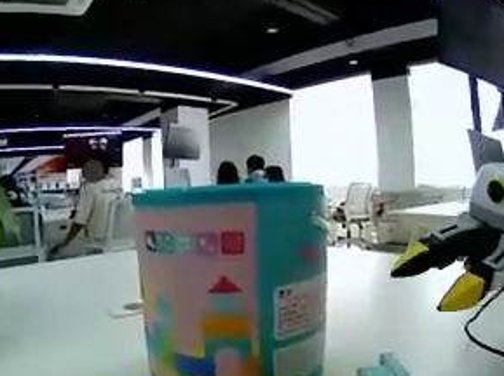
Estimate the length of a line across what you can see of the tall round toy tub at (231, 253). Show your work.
Physical size ≈ 17.0 cm
Opposite edges: (144, 302), (325, 289)
Size in the image = √((325 - 144)² + (302 - 289)²) = 181 px
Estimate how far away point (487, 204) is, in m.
0.31
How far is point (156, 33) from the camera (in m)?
3.87
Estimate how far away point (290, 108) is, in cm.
593.1
